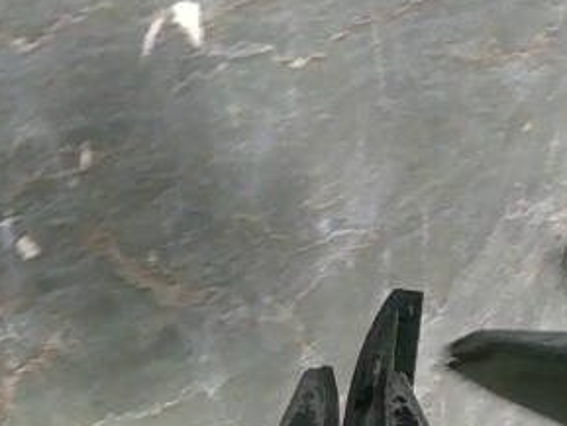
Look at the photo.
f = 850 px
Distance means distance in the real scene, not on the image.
Could you work out the distance between the spot at pixel <228, 26> and the spot at pixel <342, 201>?

approx 2.0 inches

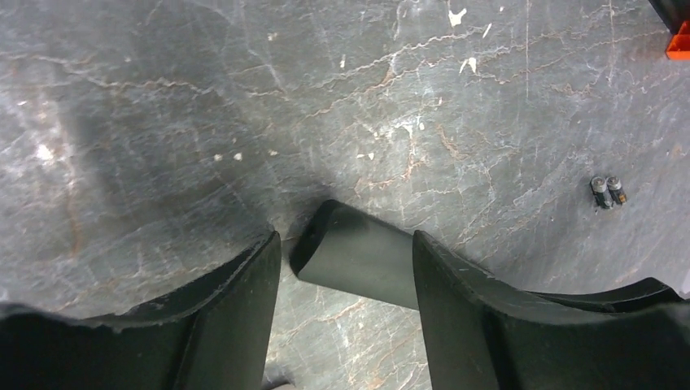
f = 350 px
Could you work out the distance between the spot at pixel <395, 207> and the spot at pixel <526, 114>?

approx 4.2 inches

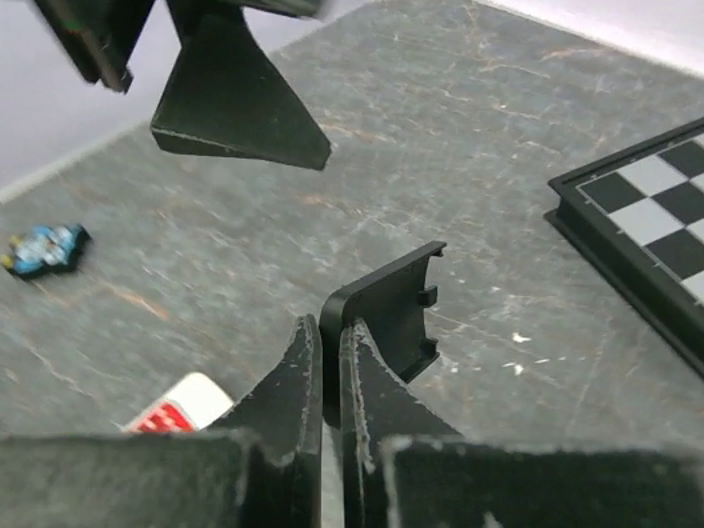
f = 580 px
Could you work out the distance between the spot at pixel <470, 390> and the spot at pixel <171, 132>?

approx 9.9 inches

